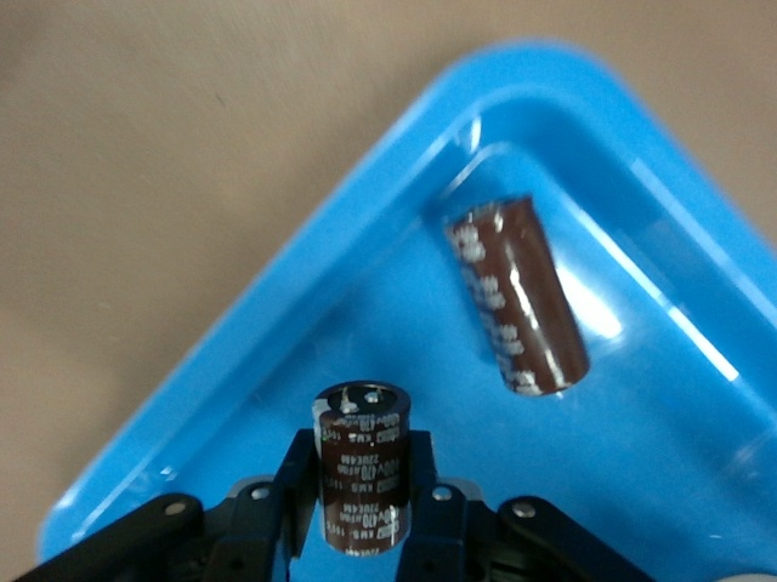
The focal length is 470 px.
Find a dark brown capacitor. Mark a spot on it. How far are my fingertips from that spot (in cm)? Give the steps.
Where the fingertips would meet: at (362, 473), depth ≈ 16.4 cm
Dark brown capacitor: at (363, 486), depth ≈ 13.6 cm
Forward = object depth − fingertip depth = 13.6 − 16.4 = -2.8 cm
Right of the fingertips ≈ 0.2 cm
Down from the fingertips ≈ -0.7 cm
Total distance = √(forward² + right² + down²) = √((-2.8)² + 0.2² + (-0.7)²) = 2.9 cm
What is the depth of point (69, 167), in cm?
16.9
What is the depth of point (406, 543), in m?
0.092
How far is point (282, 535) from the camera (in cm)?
10.1
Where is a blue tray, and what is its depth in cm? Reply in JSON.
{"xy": [243, 352], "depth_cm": 14.7}
